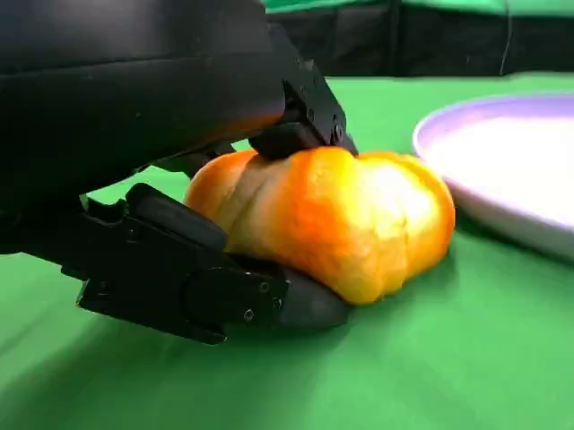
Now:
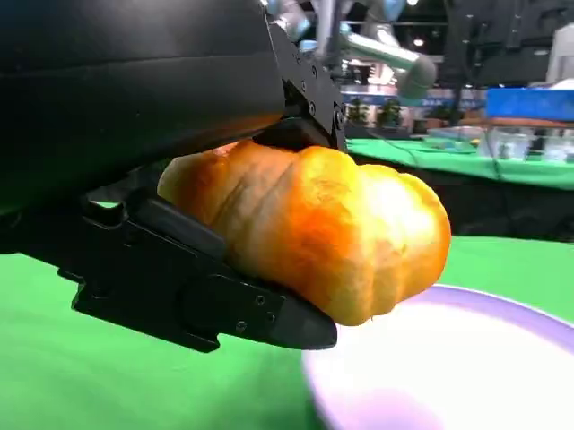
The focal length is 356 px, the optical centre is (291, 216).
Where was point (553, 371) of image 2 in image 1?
out of view
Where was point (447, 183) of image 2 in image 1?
[543, 31]
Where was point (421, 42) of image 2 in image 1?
out of view
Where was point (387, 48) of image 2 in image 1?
out of view
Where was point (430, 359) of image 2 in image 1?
[547, 162]
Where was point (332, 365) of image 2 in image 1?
[437, 164]
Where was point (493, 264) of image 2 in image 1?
out of view
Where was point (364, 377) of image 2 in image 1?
[473, 176]
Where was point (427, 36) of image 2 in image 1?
out of view
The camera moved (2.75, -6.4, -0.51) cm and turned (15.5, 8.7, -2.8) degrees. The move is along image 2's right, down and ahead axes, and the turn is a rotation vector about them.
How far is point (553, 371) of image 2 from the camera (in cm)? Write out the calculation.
Same point in image 1: out of view, so can't triangulate
Depth by eye ≈ 22.7 cm
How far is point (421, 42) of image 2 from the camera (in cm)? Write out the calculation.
Same point in image 1: out of view, so can't triangulate
Depth by eye ≈ 345.8 cm
